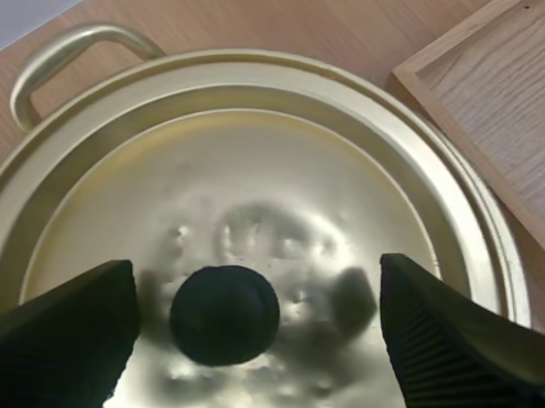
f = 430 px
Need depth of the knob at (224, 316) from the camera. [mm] 115 mm
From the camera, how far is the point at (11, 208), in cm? 13.0 cm
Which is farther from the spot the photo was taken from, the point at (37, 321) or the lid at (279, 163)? The lid at (279, 163)
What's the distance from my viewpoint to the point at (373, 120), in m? 0.142 m
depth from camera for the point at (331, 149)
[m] 0.146 m
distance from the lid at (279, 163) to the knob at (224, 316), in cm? 5.4 cm
